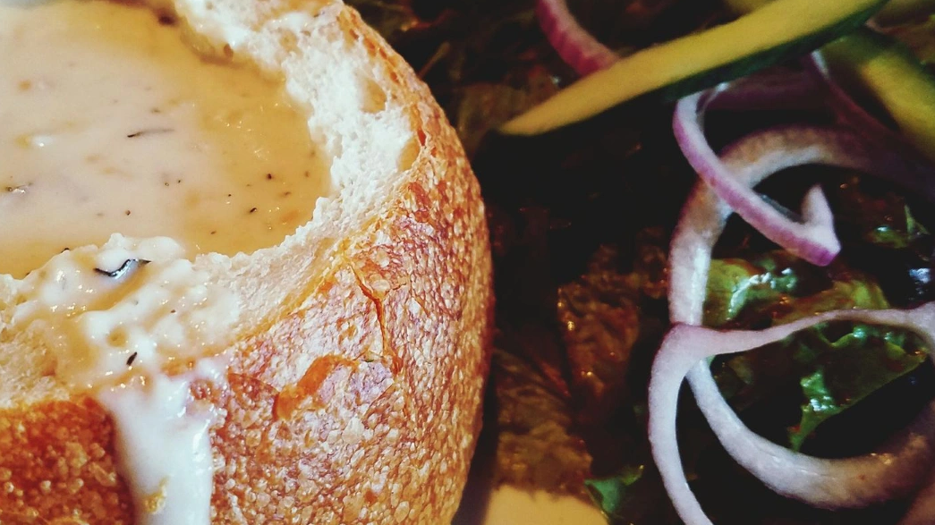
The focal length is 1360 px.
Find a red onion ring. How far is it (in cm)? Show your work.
Location: (909, 444)
Opposite edges: (818, 130), (861, 505)
Size in the image = sqrt((861 - 818)**2 + (505 - 130)**2) = 377 px
Actual size ~ 5.8 cm
Depth = focal length * actual size / size in the image = 1360 * 5.8 / 377 = 20.9 cm
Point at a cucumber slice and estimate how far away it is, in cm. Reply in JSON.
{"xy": [718, 50], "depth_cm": 21.8}
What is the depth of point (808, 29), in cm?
21.3
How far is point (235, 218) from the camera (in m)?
0.17
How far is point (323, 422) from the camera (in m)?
0.16
